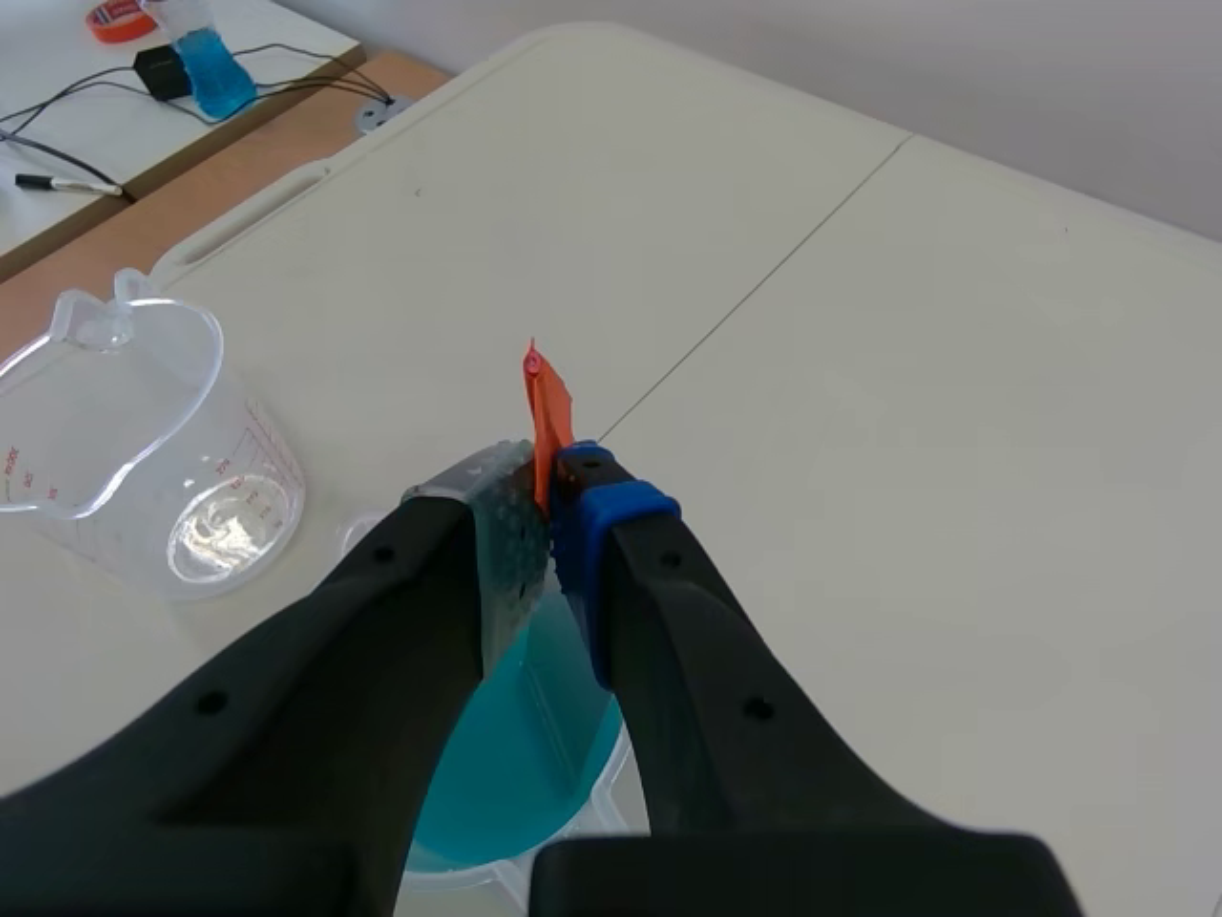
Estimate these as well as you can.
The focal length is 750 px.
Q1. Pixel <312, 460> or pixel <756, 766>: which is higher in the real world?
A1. pixel <756, 766>

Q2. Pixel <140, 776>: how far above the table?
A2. 21.5cm

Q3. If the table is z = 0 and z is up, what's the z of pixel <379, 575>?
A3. 19.5cm

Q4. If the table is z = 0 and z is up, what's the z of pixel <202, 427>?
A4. 8.7cm

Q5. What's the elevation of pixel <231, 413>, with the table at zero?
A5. 8.0cm

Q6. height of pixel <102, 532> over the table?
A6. 7.3cm

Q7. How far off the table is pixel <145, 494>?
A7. 8.1cm

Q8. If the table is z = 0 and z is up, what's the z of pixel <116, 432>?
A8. 4.5cm

